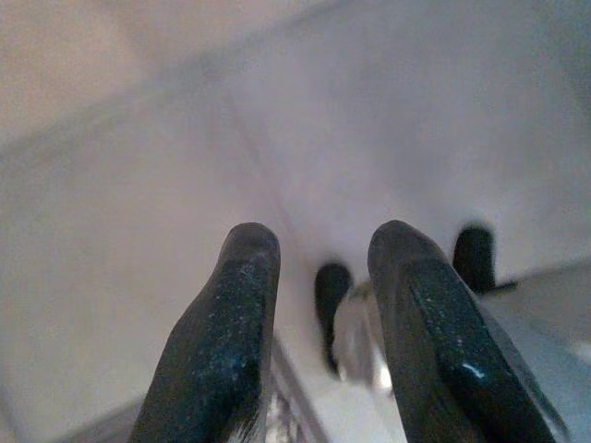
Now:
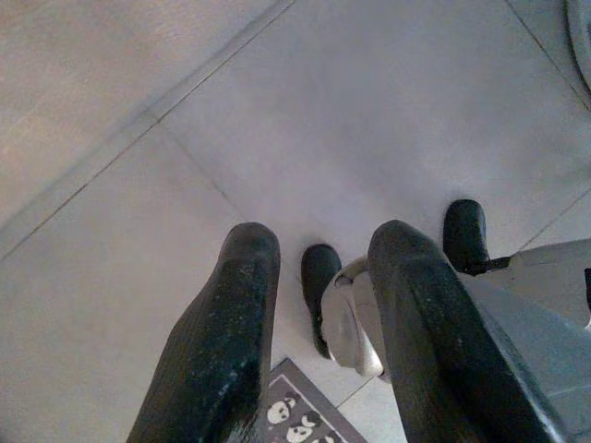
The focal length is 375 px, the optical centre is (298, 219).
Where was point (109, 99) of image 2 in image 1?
[182, 29]
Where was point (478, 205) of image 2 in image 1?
[493, 233]
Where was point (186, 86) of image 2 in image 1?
[250, 47]
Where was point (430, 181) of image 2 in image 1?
[454, 199]
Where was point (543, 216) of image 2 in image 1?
[553, 262]
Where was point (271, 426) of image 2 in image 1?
hidden
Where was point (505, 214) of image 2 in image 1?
[517, 250]
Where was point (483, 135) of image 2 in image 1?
[514, 169]
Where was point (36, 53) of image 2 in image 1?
out of view
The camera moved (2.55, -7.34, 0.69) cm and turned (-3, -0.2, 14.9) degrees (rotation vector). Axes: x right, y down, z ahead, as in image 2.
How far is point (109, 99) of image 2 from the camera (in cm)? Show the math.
In image 1: (182, 29)
Lens distortion: small
Corrected for the turn = (182, 29) rotated by (3, 0.2, -14.9) degrees = (132, 42)
Parallax in y = 42 - 99 = -57 px
Pixels from centre = 42 - 219 = -177 px
Depth = (focal length * move down - pixels from centre * move ahead) / parallax = (375 * (-7.34) - (-177) * 0.69) / (-57) = (-2752.5 - (-122.13)) / (-57) = -2630.37 / (-57) = 46.1 cm
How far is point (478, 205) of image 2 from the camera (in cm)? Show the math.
In image 1: (493, 233)
Lens distortion: small
Corrected for the turn = (493, 233) rotated by (3, 0.2, -14.9) degrees = (490, 163)
Parallax in y = 163 - 205 = -42 px
Pixels from centre = 163 - 219 = -56 px
Depth = (focal length * move down - pixels from centre * move ahead) / parallax = (375 * (-7.34) - (-56) * 0.69) / (-42) = (-2752.5 - (-38.64)) / (-42) = -2713.86 / (-42) = 64.6 cm
